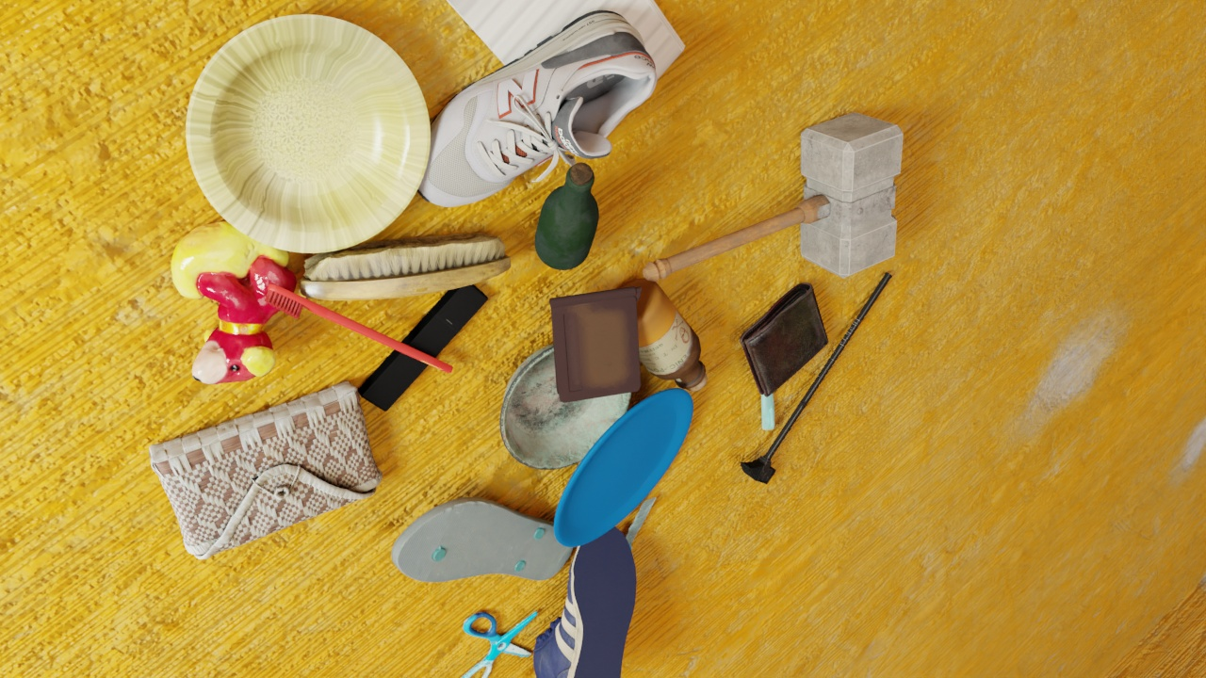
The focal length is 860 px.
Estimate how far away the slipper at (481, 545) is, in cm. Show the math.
Edge pixels: (391, 553), (571, 548)
Real size across the view: about 20.0 cm
Apparent size = sqrt((571 - 391)^2 + (553 - 548)^2) = 180 px
Distance = focal length * real size / apparent size = 860 * 20.0 / 180 = 95.6 cm
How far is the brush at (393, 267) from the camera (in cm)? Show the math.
Edge pixels: (301, 284), (510, 260)
Real size across the view: about 18.6 cm
Apparent size = sqrt((510 - 301)^2 + (284 - 260)^2) = 210 px
Distance = focal length * real size / apparent size = 860 * 18.6 / 210 = 76.2 cm
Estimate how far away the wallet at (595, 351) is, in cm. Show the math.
Edge pixels: (595, 291), (595, 397)
Real size across the view: about 10.7 cm
Apparent size = 397 - 291 = 106 px
Distance = focal length * real size / apparent size = 860 * 10.7 / 106 = 86.8 cm
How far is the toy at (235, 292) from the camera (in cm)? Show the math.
Edge pixels: (223, 221), (223, 382)
Real size across the view: about 13.3 cm
Apparent size = 382 - 221 = 161 px
Distance = focal length * real size / apparent size = 860 * 13.3 / 161 = 71.0 cm
